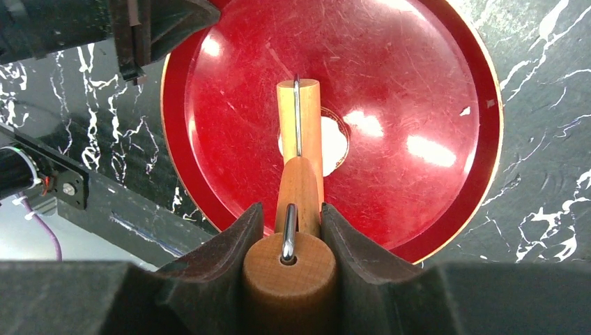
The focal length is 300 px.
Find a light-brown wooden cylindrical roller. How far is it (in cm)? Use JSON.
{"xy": [290, 291], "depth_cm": 8.0}
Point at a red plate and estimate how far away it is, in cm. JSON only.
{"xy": [394, 56], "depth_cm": 23.7}
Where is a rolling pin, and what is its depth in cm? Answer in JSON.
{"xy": [290, 262], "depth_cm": 9.1}
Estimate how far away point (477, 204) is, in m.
0.249
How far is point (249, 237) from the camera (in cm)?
10.5
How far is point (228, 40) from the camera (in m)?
0.272
